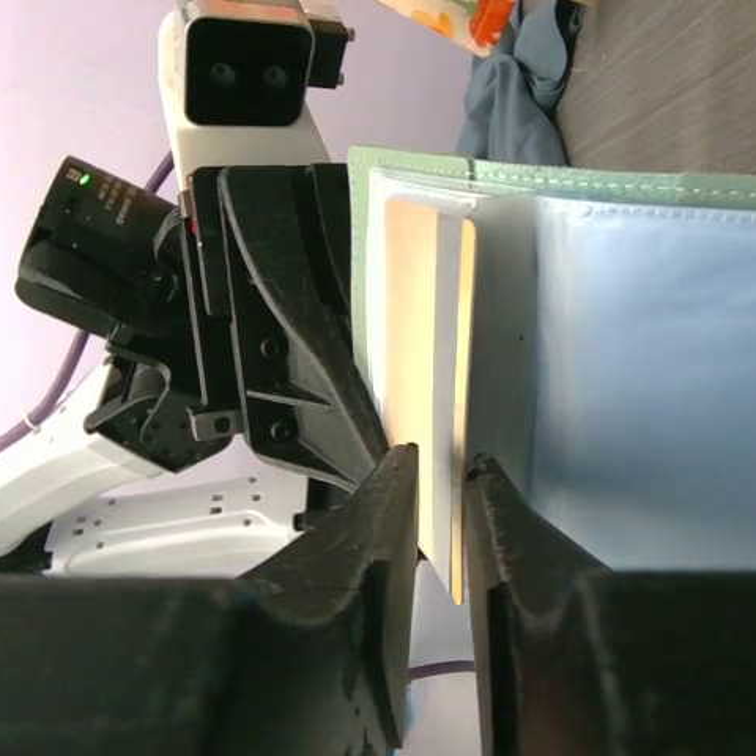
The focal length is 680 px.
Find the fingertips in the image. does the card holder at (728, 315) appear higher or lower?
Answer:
higher
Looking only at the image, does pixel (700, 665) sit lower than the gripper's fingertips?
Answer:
yes
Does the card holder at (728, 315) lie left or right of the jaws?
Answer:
right
